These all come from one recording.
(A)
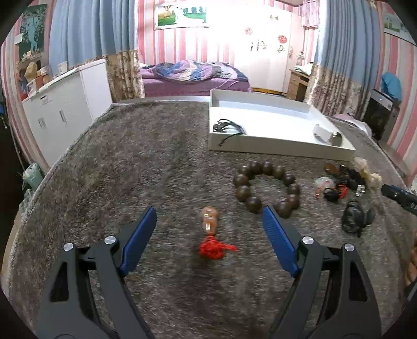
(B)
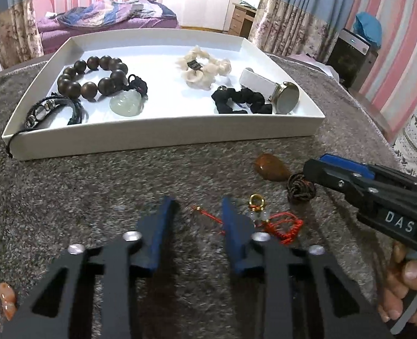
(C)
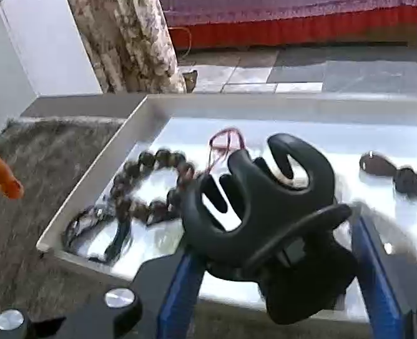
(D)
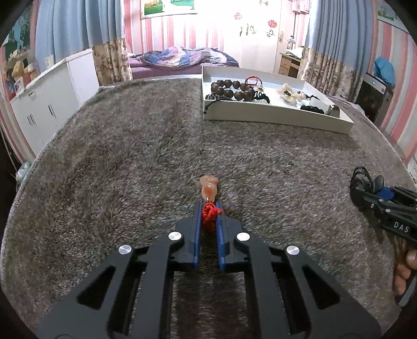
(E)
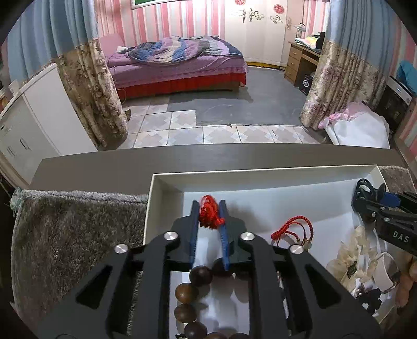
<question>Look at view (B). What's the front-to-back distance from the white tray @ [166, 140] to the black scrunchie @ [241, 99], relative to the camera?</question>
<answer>About 54 millimetres.</answer>
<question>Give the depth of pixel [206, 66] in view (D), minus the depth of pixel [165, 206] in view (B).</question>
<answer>266 millimetres.</answer>
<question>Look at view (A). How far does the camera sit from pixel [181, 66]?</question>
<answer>About 2271 millimetres.</answer>
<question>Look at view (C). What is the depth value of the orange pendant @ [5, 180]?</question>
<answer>About 221 millimetres.</answer>
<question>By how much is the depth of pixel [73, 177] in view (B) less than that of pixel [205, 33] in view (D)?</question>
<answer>2693 millimetres.</answer>
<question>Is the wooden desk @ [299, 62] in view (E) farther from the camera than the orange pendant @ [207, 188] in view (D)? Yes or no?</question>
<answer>Yes.</answer>
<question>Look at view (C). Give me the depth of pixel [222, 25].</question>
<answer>About 2247 millimetres.</answer>
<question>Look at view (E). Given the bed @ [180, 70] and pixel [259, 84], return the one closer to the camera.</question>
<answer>The bed @ [180, 70].</answer>
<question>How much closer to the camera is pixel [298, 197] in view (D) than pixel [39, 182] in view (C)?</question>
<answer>313 millimetres.</answer>
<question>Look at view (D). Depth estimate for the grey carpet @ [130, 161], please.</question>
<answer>About 172 millimetres.</answer>
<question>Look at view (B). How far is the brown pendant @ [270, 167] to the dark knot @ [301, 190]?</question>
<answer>About 34 millimetres.</answer>
